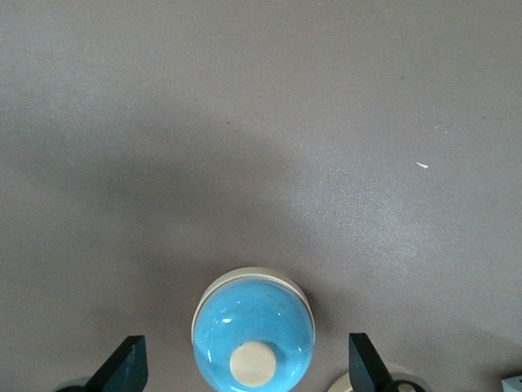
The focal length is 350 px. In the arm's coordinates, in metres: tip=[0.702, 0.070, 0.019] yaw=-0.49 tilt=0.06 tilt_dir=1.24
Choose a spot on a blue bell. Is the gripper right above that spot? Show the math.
Blue bell: pixel (253, 337)
Spot straight below the gripper: (247, 340)
Gap right in the picture: about 0.003 m
Gap up in the picture: about 0.009 m
Picture right, in the arm's axes = (cos(yaw), sin(yaw)) = (cos(-0.49), sin(-0.49)) = (0.882, -0.471)
Picture up, in the arm's axes = (-sin(yaw), cos(yaw)) = (0.471, 0.882)
Move = gap right * picture right + gap up * picture up = 0.003 * (0.882, -0.471) + 0.009 * (0.471, 0.882) = (0.007, 0.007) m
Target = tip + move = (0.702, 0.070) + (0.007, 0.007) = (0.709, 0.077) m
Distance to move = sqrt(0.007^2 + 0.007^2) = 0.010 m
Lined up (within 0.02 m)? 0.010 < 0.02, so yes
